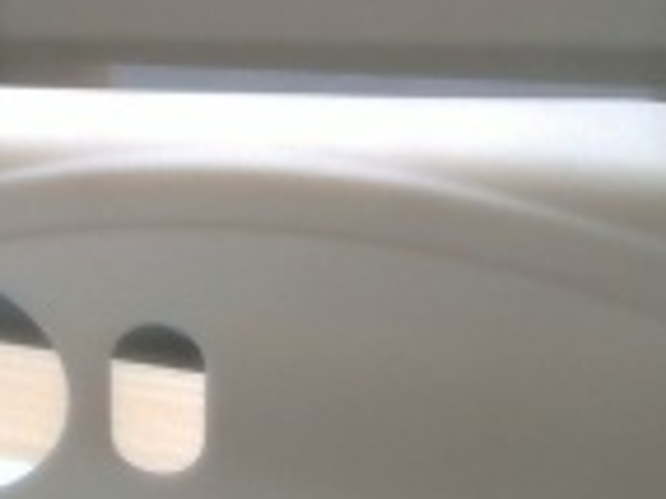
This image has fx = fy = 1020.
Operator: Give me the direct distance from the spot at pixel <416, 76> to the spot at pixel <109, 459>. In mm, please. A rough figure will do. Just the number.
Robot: 1618
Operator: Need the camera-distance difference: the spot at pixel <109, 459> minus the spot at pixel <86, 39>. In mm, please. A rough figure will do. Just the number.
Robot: -1629
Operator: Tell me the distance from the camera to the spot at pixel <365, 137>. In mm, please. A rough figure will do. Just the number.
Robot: 70
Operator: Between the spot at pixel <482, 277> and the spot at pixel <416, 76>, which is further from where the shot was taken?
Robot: spot at pixel <416, 76>
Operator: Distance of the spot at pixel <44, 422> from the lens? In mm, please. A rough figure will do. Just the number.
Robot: 446
